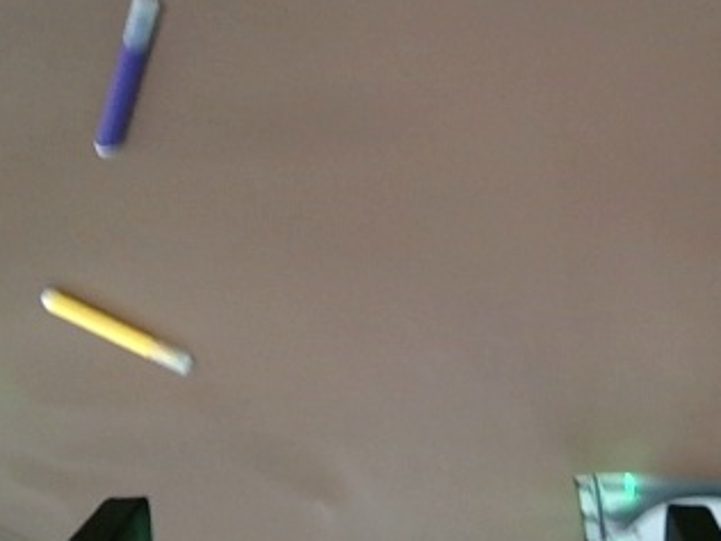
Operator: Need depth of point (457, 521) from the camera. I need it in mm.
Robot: 813 millimetres
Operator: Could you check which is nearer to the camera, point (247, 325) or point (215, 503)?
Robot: Point (247, 325)
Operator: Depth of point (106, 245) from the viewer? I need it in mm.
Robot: 734 millimetres
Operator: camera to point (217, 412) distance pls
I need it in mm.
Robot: 820 millimetres
